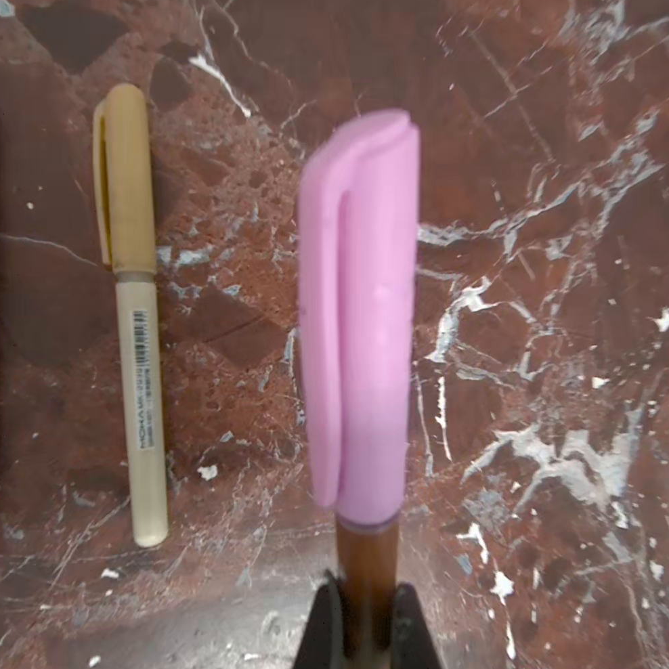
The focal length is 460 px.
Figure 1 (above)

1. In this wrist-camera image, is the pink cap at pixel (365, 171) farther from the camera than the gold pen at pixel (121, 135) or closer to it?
Closer.
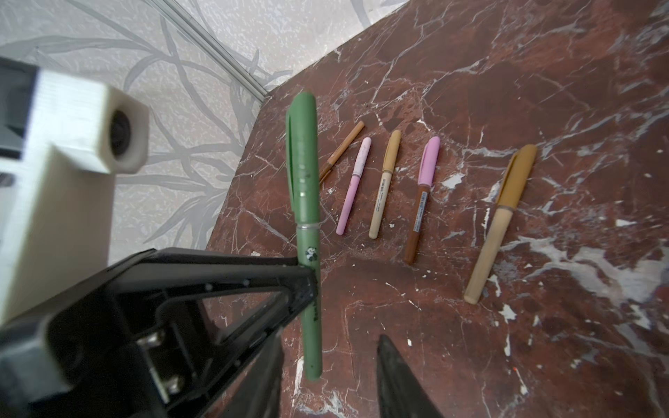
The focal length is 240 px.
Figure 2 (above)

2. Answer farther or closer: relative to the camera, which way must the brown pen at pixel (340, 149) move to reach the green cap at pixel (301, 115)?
Closer.
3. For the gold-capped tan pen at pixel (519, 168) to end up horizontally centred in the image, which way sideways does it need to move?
Left.
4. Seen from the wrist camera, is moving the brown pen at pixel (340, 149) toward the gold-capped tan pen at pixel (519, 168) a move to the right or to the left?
Right.
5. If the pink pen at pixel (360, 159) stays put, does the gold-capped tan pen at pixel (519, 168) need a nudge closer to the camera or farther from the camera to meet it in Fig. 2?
Farther.
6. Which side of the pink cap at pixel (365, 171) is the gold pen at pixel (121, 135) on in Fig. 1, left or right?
Left.
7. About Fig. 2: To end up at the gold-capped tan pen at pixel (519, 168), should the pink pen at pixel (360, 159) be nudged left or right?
Right.
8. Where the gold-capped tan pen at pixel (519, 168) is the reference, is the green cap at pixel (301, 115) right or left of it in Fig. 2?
Left.
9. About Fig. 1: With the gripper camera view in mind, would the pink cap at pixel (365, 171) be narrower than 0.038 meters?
Yep.
